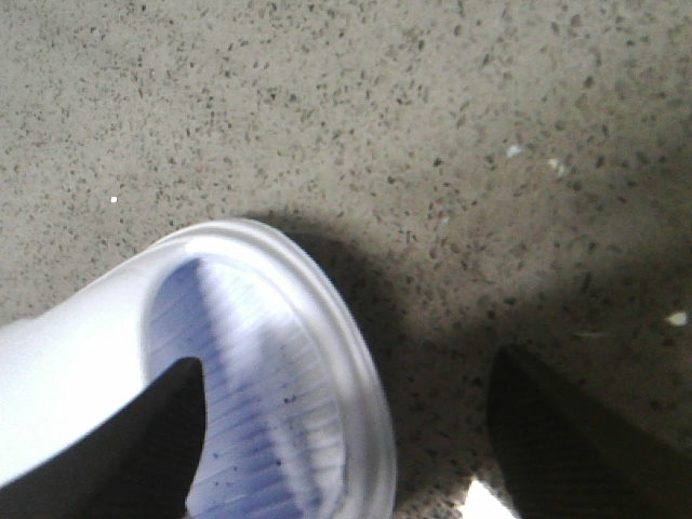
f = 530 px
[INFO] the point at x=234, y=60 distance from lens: 0.182 m
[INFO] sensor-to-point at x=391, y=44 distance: 0.152 m
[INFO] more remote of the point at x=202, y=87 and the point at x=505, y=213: The point at x=202, y=87
